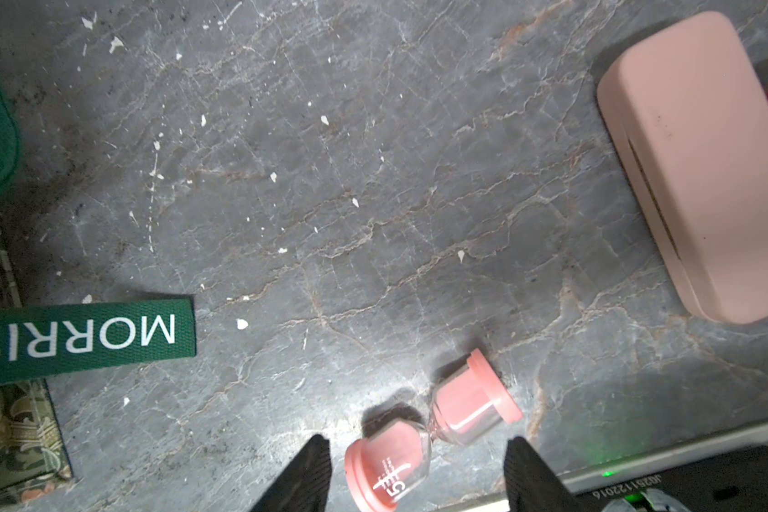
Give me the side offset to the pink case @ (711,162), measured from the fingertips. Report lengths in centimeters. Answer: Probably 16.1 centimeters to the right.
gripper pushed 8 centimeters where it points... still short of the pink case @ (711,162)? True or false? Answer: true
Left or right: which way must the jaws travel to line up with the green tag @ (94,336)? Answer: left
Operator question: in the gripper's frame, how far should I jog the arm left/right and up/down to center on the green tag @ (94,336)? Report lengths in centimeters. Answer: Shift 20.3 centimeters to the left and 2.8 centimeters down.
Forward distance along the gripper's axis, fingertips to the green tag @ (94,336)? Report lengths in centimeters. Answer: I'd say 8.7 centimeters.
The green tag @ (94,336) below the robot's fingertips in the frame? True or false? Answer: False.
